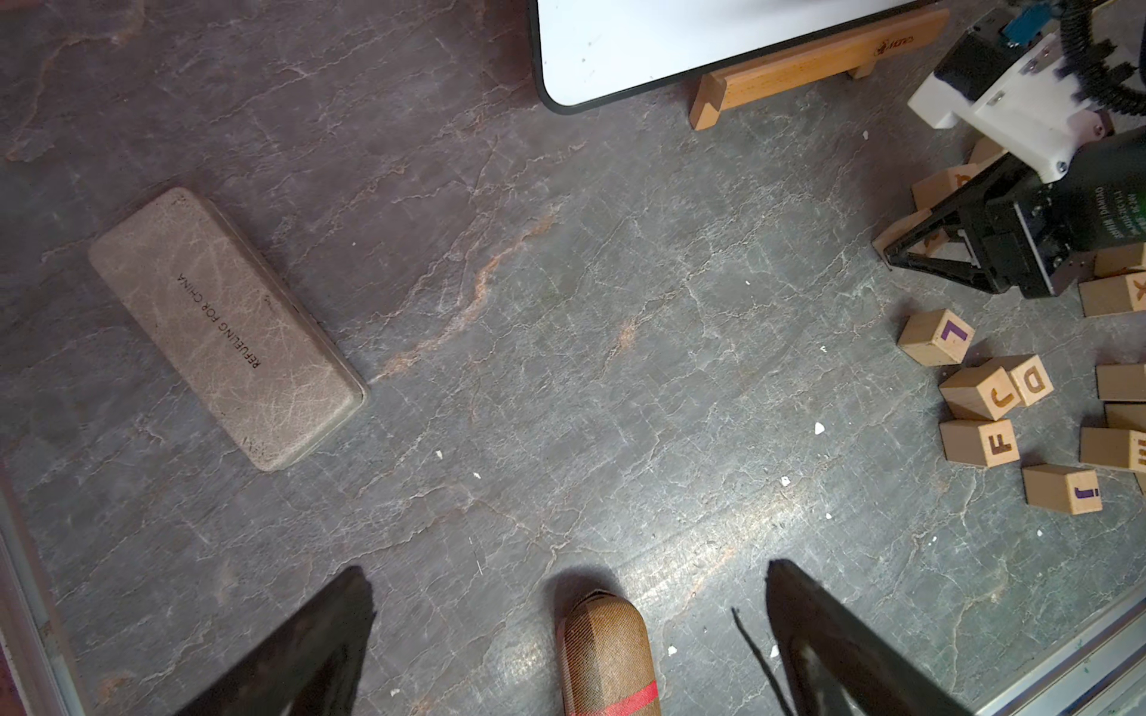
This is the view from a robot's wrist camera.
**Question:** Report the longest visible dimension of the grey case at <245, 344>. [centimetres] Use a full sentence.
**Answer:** The longest side of the grey case at <245, 344> is approximately 16.2 cm.

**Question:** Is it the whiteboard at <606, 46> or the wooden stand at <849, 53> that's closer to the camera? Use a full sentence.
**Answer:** The nearer to the camera, of the whiteboard at <606, 46> and the wooden stand at <849, 53>, is the whiteboard.

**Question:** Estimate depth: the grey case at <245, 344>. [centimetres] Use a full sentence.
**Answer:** The range from the camera to the grey case at <245, 344> is 23.5 cm.

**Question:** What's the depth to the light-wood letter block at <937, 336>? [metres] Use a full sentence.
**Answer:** The z-distance from the camera to the light-wood letter block at <937, 336> is 0.306 m.

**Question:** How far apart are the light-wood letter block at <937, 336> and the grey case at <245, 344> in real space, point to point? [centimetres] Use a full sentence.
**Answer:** Going straight from the light-wood letter block at <937, 336> to the grey case at <245, 344> covers 47.5 cm.

